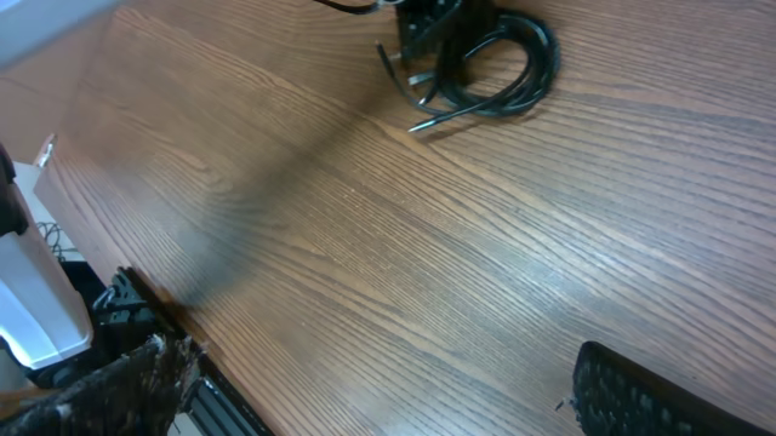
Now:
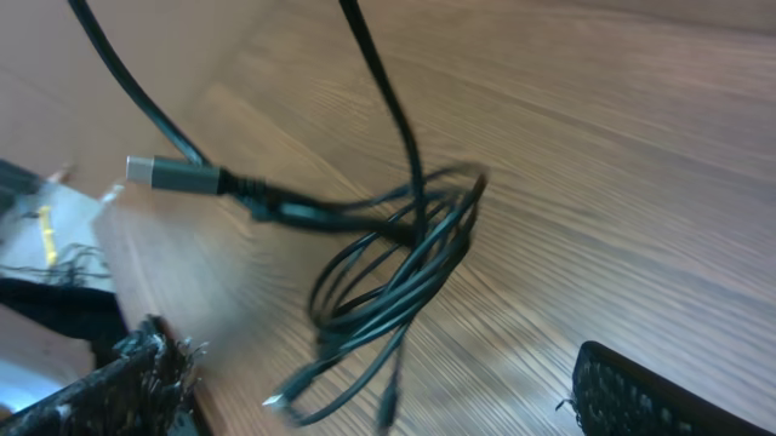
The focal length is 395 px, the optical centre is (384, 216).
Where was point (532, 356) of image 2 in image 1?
[505, 221]
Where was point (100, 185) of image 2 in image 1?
[32, 149]
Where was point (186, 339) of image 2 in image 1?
[164, 282]
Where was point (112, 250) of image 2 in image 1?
[64, 213]
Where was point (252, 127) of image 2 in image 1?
[174, 47]
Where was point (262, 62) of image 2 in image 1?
out of view
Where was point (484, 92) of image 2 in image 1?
out of view
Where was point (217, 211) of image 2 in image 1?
[159, 147]
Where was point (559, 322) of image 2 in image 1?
[528, 182]
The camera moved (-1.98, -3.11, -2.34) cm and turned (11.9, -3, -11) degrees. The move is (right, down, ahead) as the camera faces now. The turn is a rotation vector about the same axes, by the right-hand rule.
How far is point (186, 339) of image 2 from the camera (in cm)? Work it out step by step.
In image 1: (164, 282)
Lens distortion: small
With the camera's turn undone = (164, 282) rotated by (-11.9, 3, 11) degrees = (164, 324)
Parallax in x = 164 − 186 = -22 px
Pixels from centre = 164 − 384 = -220 px
Depth = (focal length × move right − pixels from centre × move ahead) ÷ parallax = (395 × (-1.98) − (-220) × (-2.34)) ÷ (-22) = (-782.1 − 514.8) ÷ (-22) = -1296.9 ÷ (-22) = 59.0 cm
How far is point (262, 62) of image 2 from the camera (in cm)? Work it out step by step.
In image 1: out of view, so can't triangulate
Depth by eye ≈ 83.5 cm
